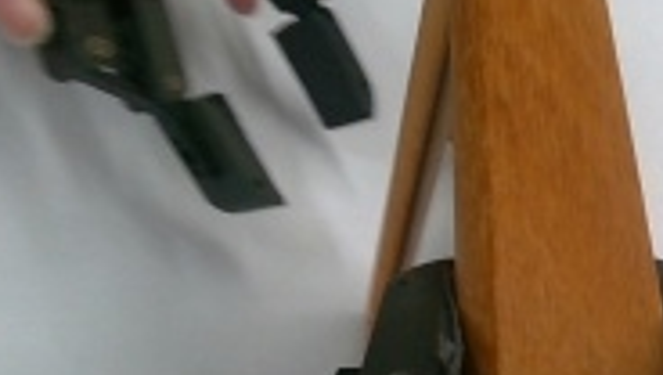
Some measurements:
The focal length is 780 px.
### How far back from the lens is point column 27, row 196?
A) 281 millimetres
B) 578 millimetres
A)

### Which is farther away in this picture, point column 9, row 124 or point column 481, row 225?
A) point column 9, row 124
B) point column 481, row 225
A)

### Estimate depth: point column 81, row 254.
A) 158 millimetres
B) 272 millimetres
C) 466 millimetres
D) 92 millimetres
B)

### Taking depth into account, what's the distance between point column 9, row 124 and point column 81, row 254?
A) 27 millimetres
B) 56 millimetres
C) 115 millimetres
B)

